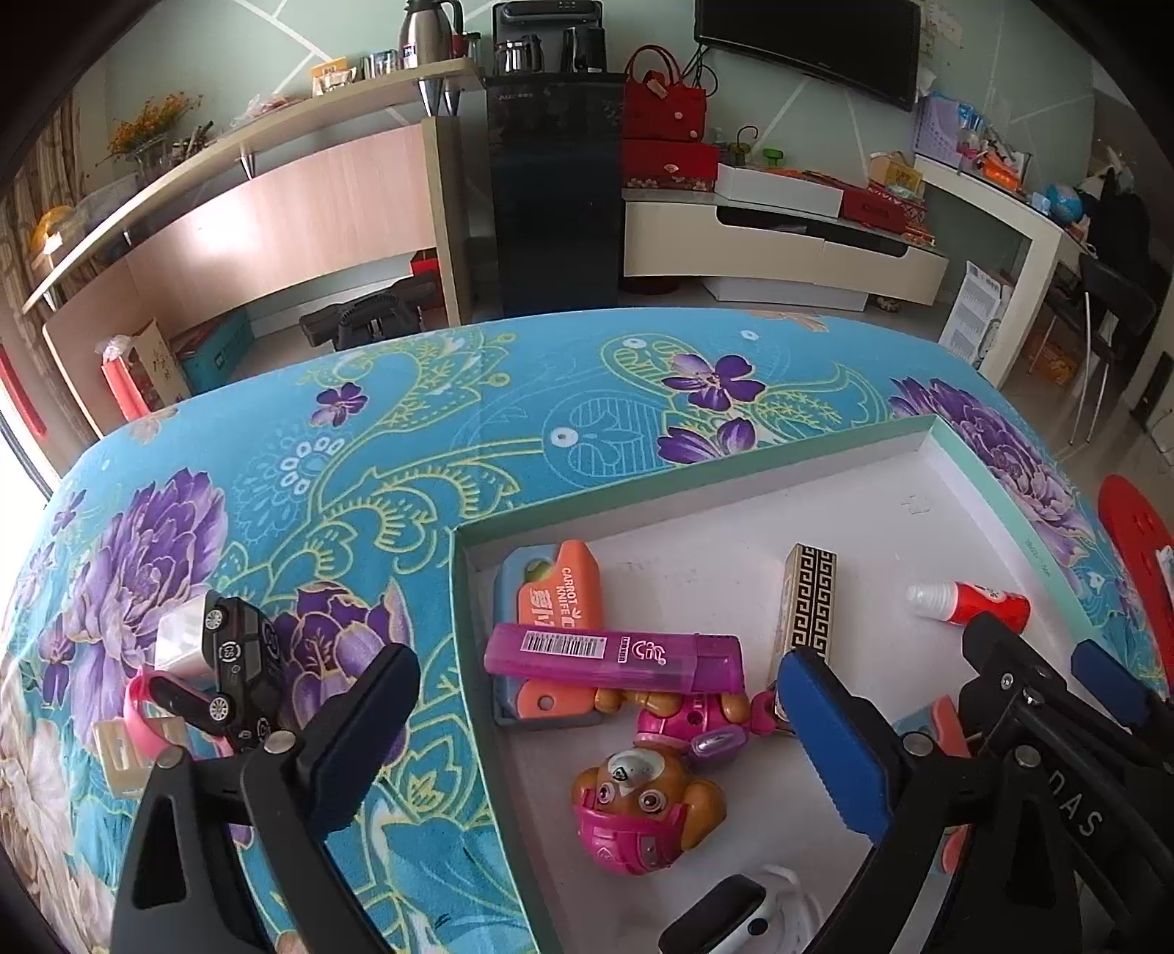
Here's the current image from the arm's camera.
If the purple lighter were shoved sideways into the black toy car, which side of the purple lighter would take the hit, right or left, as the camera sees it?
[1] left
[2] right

1

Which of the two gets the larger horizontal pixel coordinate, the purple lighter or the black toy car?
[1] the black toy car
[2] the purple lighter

2

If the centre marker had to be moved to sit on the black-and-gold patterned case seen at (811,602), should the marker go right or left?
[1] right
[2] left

1

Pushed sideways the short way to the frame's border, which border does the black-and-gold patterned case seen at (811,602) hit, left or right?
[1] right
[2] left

1

